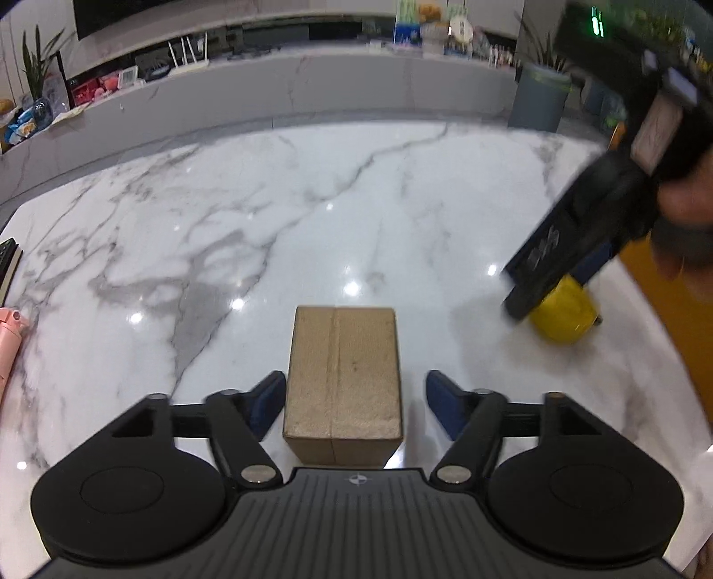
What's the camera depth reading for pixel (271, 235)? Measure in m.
Measured from the camera, pixel (271, 235) is 0.247 m away.
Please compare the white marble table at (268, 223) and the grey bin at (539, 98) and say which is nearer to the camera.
Between the white marble table at (268, 223) and the grey bin at (539, 98), the lens is nearest to the white marble table.
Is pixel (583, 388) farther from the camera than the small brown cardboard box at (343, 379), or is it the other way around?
Comparing how far pixel (583, 388) and the small brown cardboard box at (343, 379) are from the camera, the farther is pixel (583, 388).
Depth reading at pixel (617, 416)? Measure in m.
As far as I can tell, pixel (617, 416) is 0.162 m from the camera.
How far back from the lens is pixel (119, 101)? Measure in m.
From the viewpoint of this photo, pixel (119, 101) is 0.999 m away.
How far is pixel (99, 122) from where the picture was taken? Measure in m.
The estimated depth of pixel (99, 122) from the camera is 1.028 m.
